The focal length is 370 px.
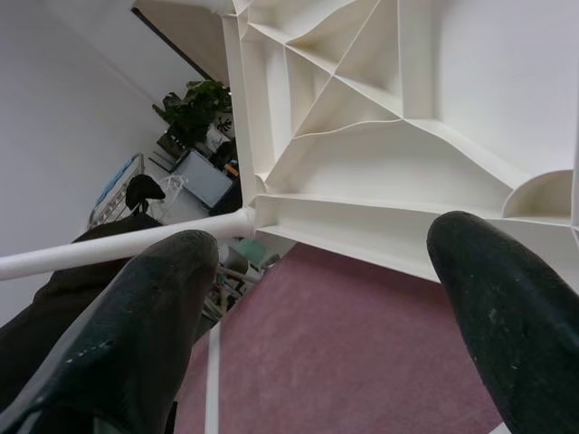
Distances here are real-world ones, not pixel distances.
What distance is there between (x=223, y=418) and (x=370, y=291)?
26.9 cm

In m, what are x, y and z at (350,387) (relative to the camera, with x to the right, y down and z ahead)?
(0.056, 0.162, 0.350)

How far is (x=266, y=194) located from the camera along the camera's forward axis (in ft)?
1.64

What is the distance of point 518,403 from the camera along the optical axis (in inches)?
2.57

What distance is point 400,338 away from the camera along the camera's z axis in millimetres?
339

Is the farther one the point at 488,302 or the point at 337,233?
the point at 337,233

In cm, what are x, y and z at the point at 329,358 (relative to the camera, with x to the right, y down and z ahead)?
(4.1, 15.3, 39.8)

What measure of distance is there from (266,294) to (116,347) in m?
0.59

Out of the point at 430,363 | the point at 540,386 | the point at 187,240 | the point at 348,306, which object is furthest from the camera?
the point at 348,306

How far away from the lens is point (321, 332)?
0.44 metres

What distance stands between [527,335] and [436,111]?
22.6 cm

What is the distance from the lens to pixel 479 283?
7.6 cm

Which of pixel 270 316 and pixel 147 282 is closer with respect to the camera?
pixel 147 282

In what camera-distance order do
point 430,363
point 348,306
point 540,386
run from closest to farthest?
point 540,386
point 430,363
point 348,306

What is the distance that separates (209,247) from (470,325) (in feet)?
0.21

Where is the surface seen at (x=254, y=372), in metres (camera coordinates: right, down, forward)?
(-0.050, 0.211, 0.501)

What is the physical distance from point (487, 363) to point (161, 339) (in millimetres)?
64

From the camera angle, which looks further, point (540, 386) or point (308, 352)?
point (308, 352)

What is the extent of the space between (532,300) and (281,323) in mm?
488

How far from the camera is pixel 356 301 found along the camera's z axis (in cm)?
42.2

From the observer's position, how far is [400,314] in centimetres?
35.6

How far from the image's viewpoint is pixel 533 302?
0.06 metres

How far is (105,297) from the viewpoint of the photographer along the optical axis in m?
0.06
